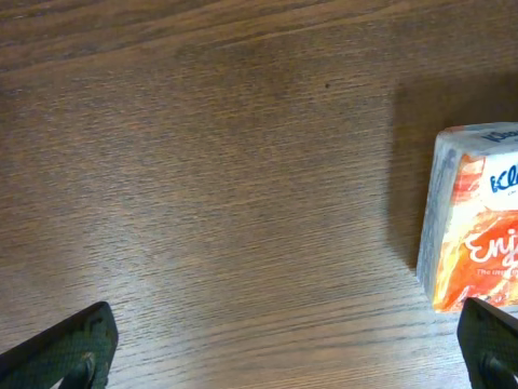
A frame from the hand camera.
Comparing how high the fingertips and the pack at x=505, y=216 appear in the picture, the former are lower.
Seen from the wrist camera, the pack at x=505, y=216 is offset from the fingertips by 79mm to the right.
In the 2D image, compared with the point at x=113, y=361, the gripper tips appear higher.
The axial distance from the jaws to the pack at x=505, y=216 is 40mm.
